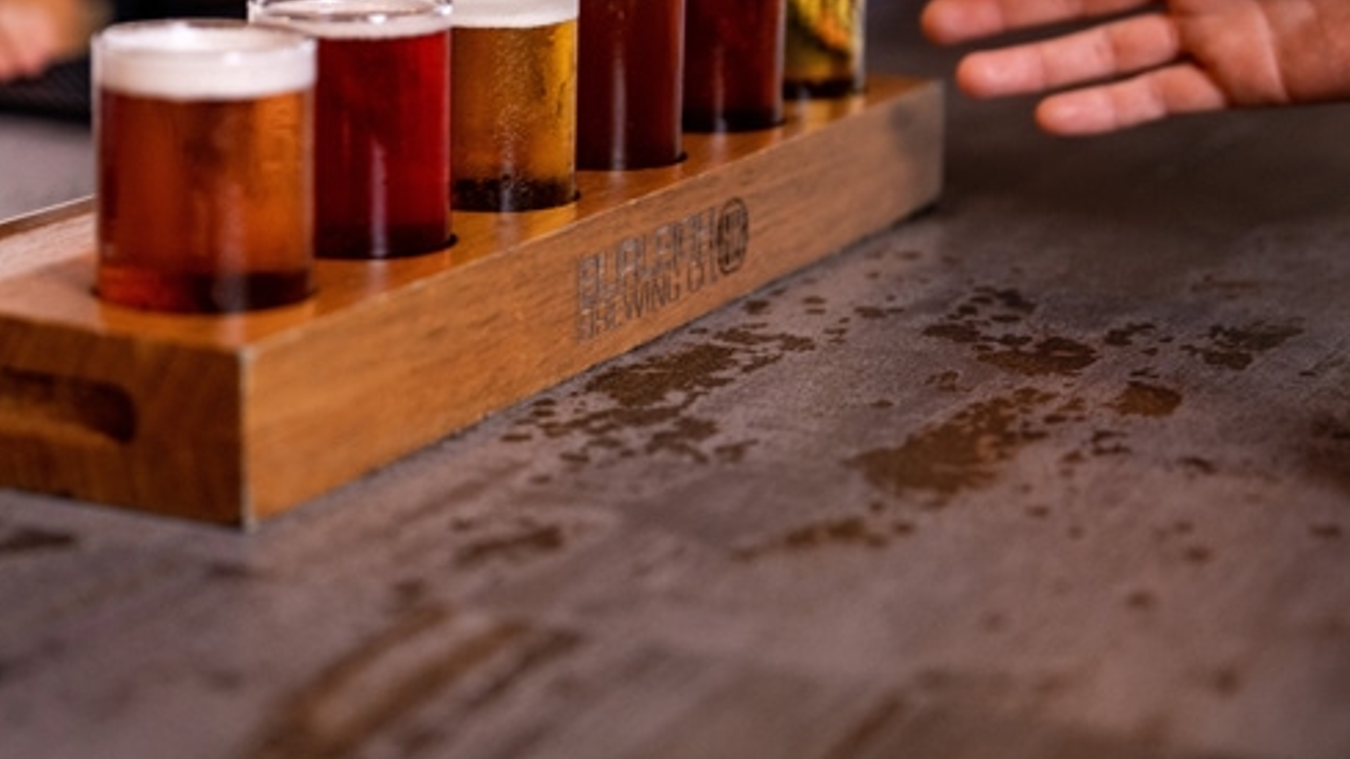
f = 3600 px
Could you tell me the width of the dark beer glass @ (202, 164)? I need it in centimetres. Answer in a sentence.

It's about 5.7 centimetres across.

I'd like the distance from the camera to the golden beer glass @ (509, 78). I need it in centimetres. Tell me briefly.

Somewhere near 106.7 centimetres.

